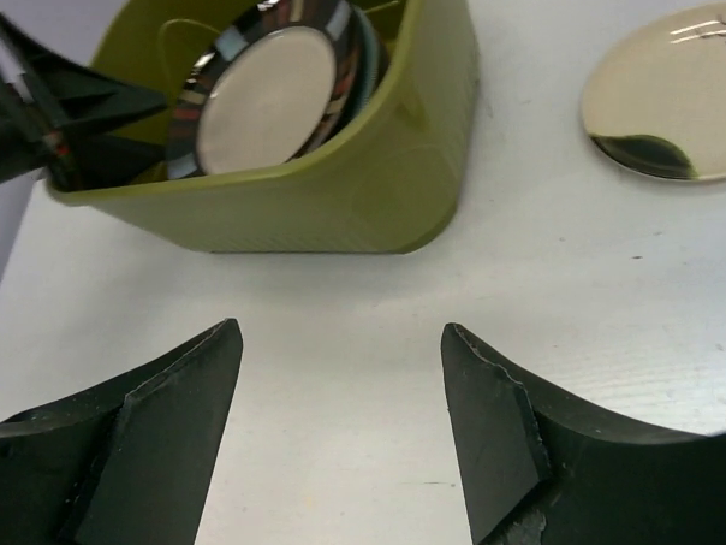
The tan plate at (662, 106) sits 13.1 inches from the gripper's fingertips.
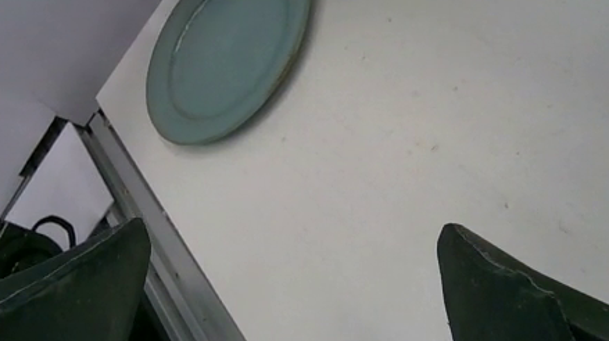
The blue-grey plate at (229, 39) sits 17.2 inches from the gripper's fingertips.
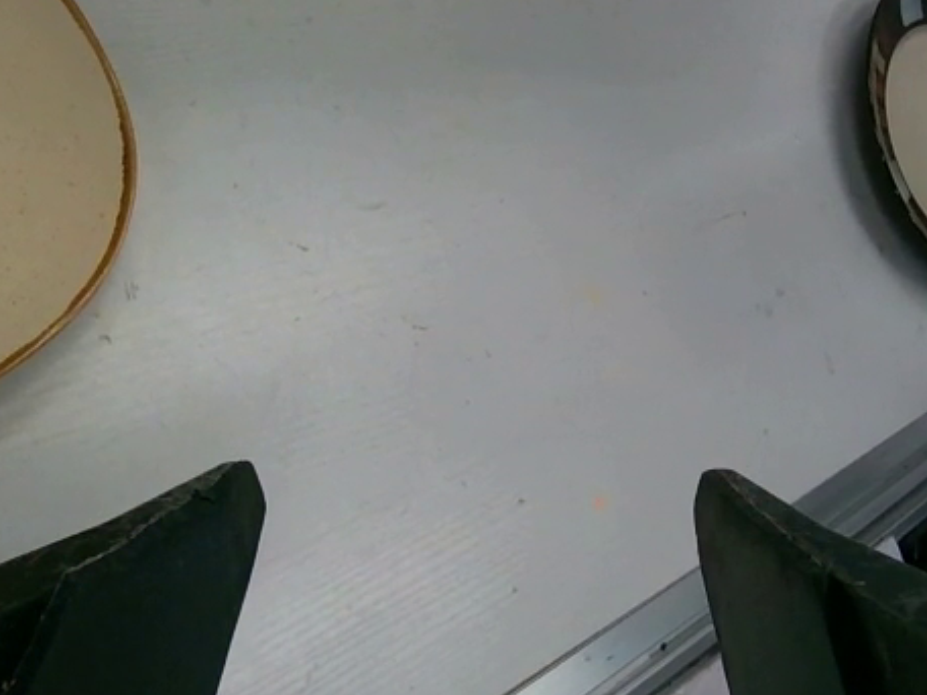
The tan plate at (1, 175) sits 8.5 inches from the gripper's fingertips.
